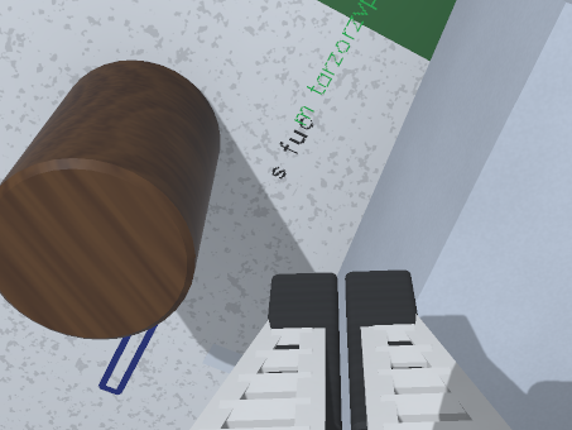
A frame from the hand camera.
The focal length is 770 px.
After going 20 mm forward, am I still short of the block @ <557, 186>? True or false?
true

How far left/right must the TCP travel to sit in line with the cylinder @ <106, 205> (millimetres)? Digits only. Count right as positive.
-41

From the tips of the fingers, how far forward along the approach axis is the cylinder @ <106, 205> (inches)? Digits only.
1.2

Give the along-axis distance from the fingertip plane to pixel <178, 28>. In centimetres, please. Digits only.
9.0

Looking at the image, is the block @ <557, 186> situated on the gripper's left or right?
right

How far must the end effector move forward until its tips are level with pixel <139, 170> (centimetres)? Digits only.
3.5

